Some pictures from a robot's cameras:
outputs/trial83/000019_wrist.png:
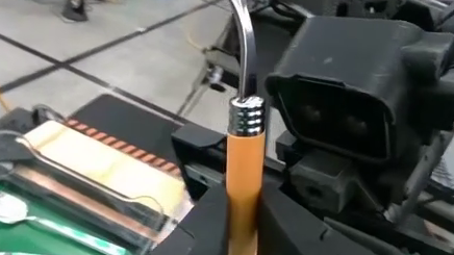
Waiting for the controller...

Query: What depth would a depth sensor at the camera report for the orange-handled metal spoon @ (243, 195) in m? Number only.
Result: 0.095
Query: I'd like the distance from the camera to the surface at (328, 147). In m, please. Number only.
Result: 0.145
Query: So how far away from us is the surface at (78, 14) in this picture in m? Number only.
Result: 3.152
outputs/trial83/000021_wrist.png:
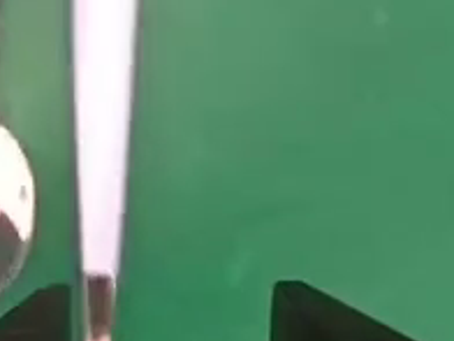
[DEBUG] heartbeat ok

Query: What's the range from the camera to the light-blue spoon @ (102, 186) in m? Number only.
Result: 0.172
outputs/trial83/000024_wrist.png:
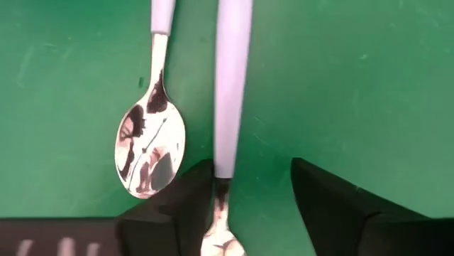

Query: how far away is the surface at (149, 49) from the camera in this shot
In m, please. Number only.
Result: 0.091
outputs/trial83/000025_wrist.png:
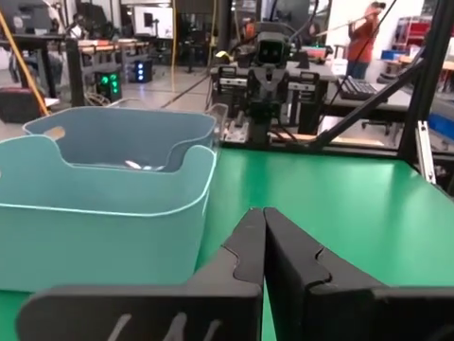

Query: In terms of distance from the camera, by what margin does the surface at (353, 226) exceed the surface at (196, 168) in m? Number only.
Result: 0.080
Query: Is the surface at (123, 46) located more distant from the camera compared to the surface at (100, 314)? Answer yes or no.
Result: yes
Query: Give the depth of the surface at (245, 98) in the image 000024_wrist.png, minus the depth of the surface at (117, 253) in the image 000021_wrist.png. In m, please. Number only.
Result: -0.078
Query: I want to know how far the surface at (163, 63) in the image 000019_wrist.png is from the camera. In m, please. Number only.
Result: 2.973
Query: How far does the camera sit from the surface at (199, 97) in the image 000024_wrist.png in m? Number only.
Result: 0.093
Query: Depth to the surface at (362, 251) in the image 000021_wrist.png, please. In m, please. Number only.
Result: 0.191
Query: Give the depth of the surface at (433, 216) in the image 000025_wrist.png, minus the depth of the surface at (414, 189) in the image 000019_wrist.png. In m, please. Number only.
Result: 0.376
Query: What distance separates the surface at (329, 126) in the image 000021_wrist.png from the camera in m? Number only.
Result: 0.190
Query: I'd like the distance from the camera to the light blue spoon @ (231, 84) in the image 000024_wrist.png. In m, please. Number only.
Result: 0.087
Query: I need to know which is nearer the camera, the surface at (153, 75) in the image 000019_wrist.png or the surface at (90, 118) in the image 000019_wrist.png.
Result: surface at (90, 118) in the image 000019_wrist.png
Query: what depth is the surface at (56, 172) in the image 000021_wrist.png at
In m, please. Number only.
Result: 0.171
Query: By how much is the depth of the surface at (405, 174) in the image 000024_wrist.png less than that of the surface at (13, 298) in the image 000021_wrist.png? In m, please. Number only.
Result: 0.062
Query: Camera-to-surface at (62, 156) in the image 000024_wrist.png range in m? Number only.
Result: 0.090
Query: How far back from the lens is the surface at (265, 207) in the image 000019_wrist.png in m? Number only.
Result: 0.088
